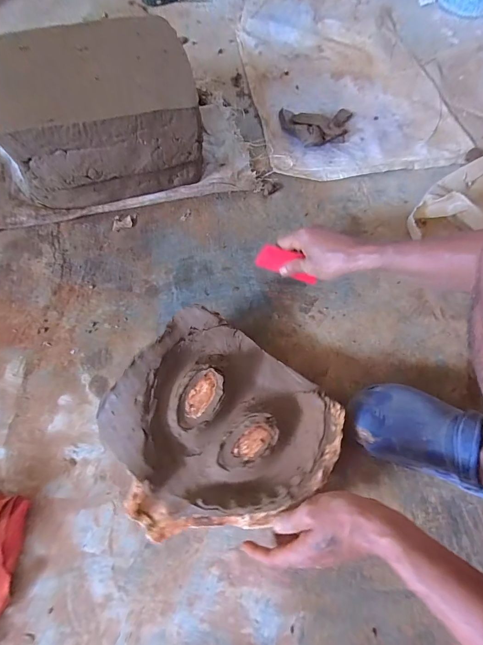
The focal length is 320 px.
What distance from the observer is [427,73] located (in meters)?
0.797

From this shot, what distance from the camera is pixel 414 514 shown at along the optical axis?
17.16 inches

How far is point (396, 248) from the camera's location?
1.348ft

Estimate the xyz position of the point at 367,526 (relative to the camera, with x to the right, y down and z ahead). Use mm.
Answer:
(125, 202, 314)

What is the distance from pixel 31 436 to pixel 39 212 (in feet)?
1.308

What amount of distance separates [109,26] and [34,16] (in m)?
0.542

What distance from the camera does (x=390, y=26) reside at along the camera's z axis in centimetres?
87.4

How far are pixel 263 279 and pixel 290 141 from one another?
0.352 meters

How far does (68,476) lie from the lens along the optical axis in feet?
1.446

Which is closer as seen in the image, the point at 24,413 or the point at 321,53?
the point at 24,413

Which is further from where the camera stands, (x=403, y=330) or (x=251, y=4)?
(x=251, y=4)

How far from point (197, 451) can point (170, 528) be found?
0.091 meters

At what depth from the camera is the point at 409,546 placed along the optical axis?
0.295 m

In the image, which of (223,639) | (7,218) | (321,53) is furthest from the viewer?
(321,53)

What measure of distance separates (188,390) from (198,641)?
0.954 ft

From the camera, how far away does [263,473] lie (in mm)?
420

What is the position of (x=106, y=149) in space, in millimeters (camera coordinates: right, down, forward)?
(-211, -270, 503)

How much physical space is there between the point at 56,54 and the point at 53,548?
0.710m

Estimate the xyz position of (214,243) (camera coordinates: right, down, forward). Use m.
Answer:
(-0.050, -0.147, 0.602)

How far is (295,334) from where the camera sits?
53.4 centimetres

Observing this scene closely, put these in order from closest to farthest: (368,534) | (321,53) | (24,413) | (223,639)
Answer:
(368,534), (223,639), (24,413), (321,53)

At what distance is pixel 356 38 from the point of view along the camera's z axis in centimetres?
84.7

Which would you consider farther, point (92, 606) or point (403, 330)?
point (403, 330)
